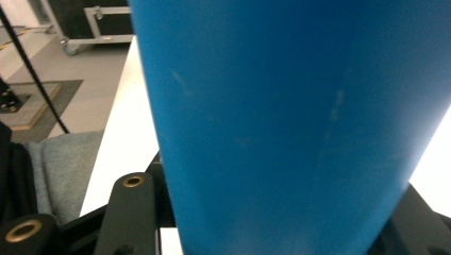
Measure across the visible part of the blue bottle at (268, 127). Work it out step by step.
Real size ≈ 5.9 cm
Edges: (156, 127), (436, 127)
Apparent size = 436 − 156 = 280 px
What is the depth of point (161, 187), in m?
0.080
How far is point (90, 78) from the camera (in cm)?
150.4
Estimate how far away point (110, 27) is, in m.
1.573
